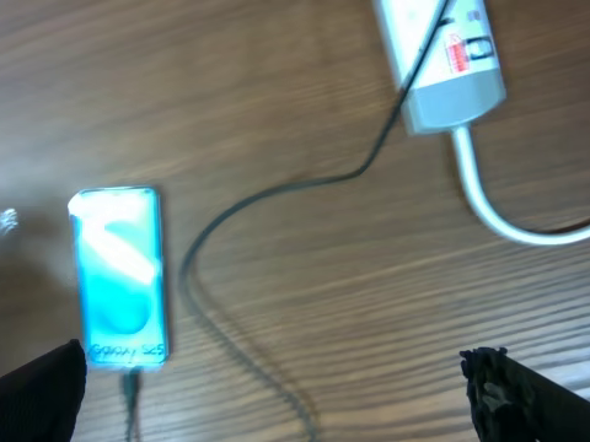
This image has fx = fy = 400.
Of pixel (138,124) and pixel (534,382), the one farther from the camera is pixel (138,124).
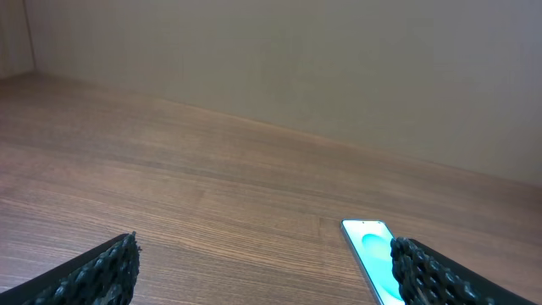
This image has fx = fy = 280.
Of pixel (27,270) and pixel (340,253), the one farther from the camera is pixel (340,253).
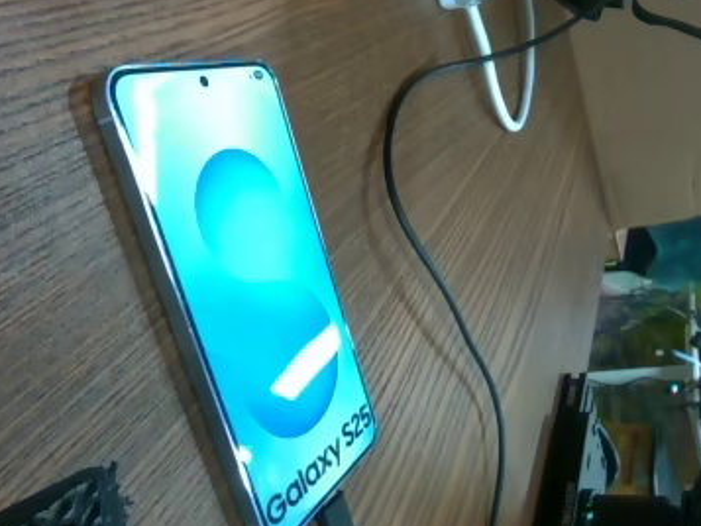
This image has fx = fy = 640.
Of pixel (505,336) and pixel (189,157), the one farther from the camera is pixel (505,336).
